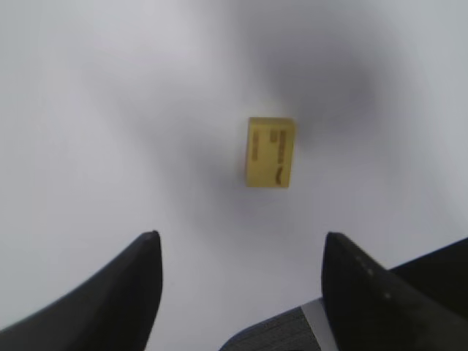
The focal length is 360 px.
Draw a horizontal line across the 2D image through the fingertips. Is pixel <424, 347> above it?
No.
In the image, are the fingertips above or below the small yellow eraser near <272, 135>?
In the image, the fingertips are below the small yellow eraser near <272, 135>.
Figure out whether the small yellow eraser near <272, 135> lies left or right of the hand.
I'd say right.
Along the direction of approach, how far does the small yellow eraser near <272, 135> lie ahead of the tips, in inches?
Approx. 2.2 inches.
